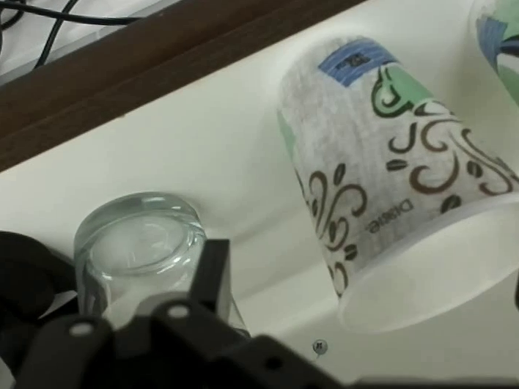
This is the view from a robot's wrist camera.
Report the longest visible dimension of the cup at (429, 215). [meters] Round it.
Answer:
0.12 m
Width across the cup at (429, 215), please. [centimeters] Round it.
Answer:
7 cm
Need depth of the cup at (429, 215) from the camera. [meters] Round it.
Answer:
0.17 m
